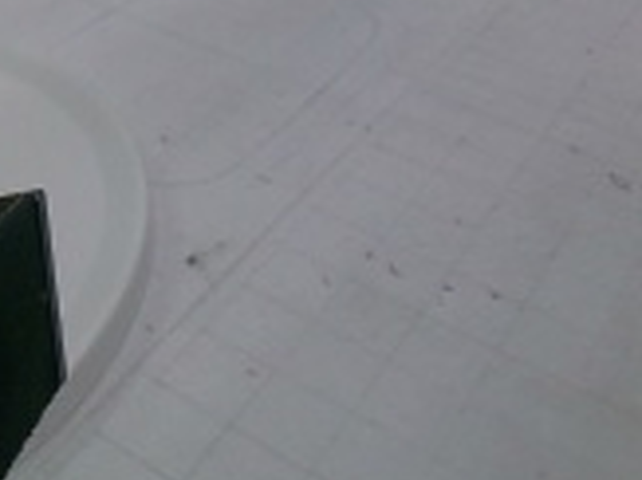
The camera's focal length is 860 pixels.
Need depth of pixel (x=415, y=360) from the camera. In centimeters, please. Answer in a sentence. Looking through the camera, pixel (x=415, y=360) is about 23.4 centimeters away.
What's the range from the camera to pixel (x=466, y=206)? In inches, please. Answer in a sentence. In this image, the depth of pixel (x=466, y=206) is roughly 11.0 inches.
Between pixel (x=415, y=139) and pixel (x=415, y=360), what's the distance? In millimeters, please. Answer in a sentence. The distance separating pixel (x=415, y=139) and pixel (x=415, y=360) is roughly 97 millimeters.
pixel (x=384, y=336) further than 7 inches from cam yes
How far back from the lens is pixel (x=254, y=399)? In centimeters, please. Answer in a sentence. The estimated depth of pixel (x=254, y=399) from the camera is 22.2 centimeters.
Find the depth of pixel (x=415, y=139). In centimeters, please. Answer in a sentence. The z-distance from the camera to pixel (x=415, y=139) is 30.2 centimeters.
